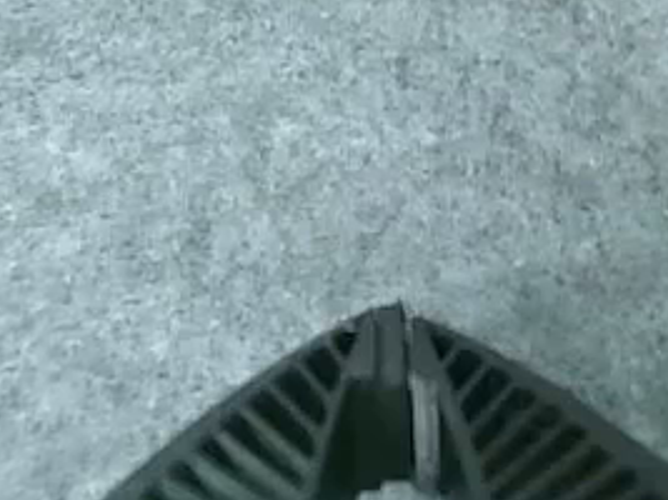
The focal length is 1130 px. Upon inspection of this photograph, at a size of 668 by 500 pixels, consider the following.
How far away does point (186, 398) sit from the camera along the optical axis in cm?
17.9

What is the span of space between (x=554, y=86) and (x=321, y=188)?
45 millimetres

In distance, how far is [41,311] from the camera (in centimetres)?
18.7

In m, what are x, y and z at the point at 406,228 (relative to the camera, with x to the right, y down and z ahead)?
(0.012, -0.003, 0.187)

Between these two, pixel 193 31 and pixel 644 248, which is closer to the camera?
pixel 644 248

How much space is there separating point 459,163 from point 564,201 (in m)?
0.02

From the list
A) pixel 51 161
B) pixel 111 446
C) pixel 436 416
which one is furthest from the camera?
pixel 51 161

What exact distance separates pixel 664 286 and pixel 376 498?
57mm

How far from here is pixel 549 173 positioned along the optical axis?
0.620ft

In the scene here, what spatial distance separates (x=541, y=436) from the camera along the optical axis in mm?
107

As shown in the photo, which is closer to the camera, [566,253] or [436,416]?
[436,416]

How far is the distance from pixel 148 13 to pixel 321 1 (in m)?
0.03

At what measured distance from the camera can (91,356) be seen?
0.601 ft

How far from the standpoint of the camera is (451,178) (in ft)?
0.62

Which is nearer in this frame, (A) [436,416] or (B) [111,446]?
(A) [436,416]

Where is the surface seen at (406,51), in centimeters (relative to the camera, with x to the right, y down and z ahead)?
(1.3, -3.6, 20.1)

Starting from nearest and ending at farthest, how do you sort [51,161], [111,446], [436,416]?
[436,416] → [111,446] → [51,161]

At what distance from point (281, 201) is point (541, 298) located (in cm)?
4.6

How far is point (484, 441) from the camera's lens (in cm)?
11.0

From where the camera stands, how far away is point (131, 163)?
19.7 centimetres

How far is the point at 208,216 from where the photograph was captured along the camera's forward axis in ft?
0.63

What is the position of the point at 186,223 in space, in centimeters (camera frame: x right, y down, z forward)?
(-2.4, -0.5, 19.1)

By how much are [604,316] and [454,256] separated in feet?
0.09
